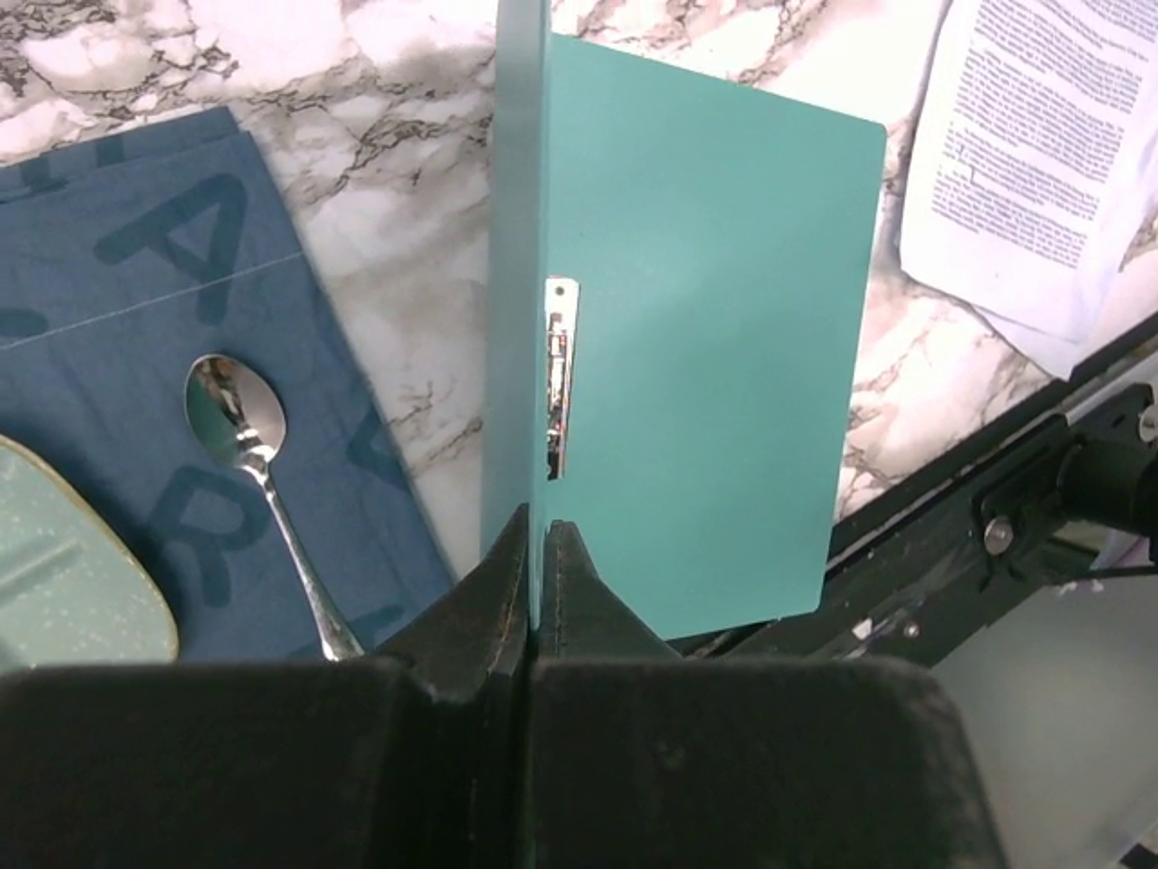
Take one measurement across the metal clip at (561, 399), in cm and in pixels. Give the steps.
Actual size ≈ 9.7 cm
Endpoints: (561, 277), (561, 475)
Apparent size = 475 - 277 = 198 px
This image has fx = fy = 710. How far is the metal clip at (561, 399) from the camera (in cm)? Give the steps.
Depth = focal length × actual size / apparent size = 710 × 9.7 / 198 = 34.8 cm
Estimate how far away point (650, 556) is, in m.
0.400
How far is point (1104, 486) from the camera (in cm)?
50.1
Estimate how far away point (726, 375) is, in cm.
39.2
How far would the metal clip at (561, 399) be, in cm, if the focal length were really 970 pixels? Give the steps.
Depth = focal length × actual size / apparent size = 970 × 9.7 / 198 = 47.5 cm
